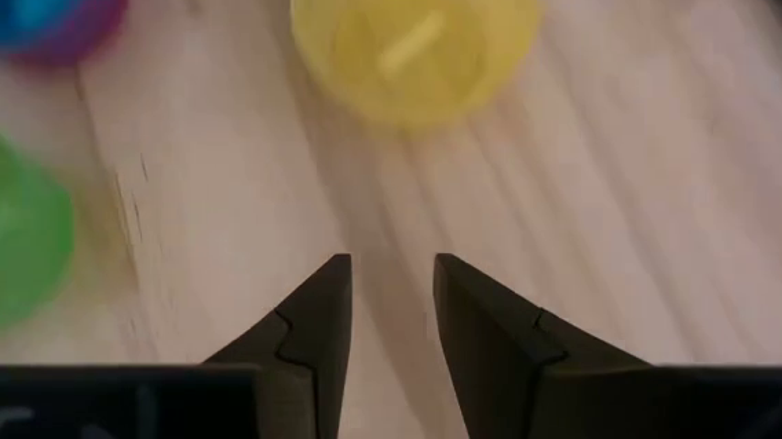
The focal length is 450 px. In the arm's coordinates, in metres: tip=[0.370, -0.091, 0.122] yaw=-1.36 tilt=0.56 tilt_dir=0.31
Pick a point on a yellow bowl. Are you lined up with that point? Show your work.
Yellow bowl: at (410, 26)
Going straight down, the gripper lands at: (390, 279)
Gap right in the image ≈ 0.014 m
Gap up in the image ≈ 0.147 m
Image right, in the arm's axes = (cos(yaw), sin(yaw)) = (cos(-1.36), sin(-1.36)) = (0.209, -0.978)
Image up, in the arm's axes = (-sin(yaw), cos(yaw)) = (0.978, 0.209)
Move = gap right · image right + gap up · image up = 0.014 · (0.209, -0.978) + 0.147 · (0.978, 0.209) = (0.147, 0.017) m
Target = tip + move = (0.370, -0.091) + (0.147, 0.017) = (0.517, -0.074) m
Length of the move = √(0.147² + 0.017²) = 0.148 m
Lined up (within 0.02 m)? 0.148 ≥ 0.02, so no
